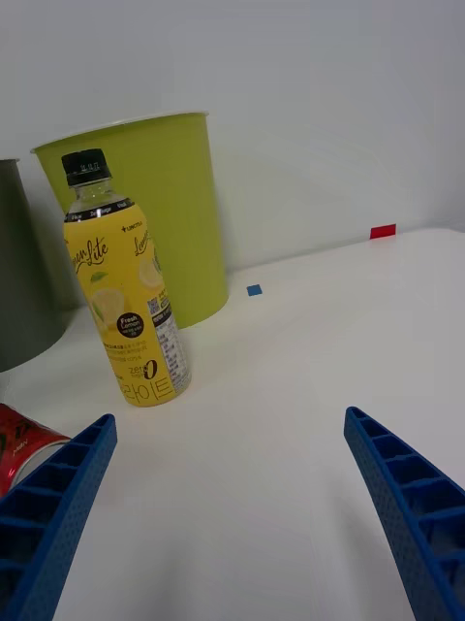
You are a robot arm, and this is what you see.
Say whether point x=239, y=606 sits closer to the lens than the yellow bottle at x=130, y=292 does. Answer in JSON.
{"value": true}
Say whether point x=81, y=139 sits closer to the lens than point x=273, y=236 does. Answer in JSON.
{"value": true}
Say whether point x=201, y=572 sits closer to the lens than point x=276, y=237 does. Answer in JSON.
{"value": true}
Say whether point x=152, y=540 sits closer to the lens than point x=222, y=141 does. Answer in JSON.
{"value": true}
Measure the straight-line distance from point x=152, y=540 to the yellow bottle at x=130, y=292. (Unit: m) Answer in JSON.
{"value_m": 0.164}
